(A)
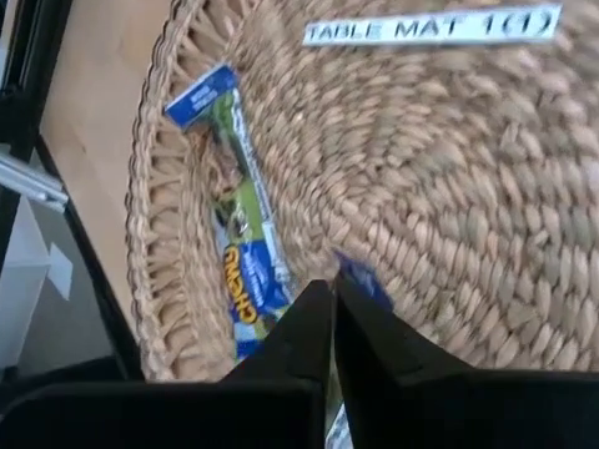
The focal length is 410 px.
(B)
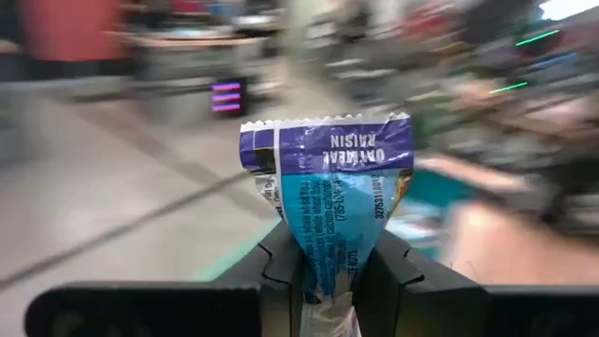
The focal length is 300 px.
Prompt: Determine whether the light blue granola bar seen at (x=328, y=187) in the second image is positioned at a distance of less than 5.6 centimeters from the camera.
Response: no

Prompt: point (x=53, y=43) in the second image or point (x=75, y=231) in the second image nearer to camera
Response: Point (x=75, y=231) in the second image is the nearer one.

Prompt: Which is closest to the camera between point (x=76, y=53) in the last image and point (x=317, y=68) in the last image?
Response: It looks like point (x=76, y=53) in the last image is nearer.

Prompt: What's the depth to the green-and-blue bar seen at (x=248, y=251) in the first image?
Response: Somewhere near 17.1 centimeters.

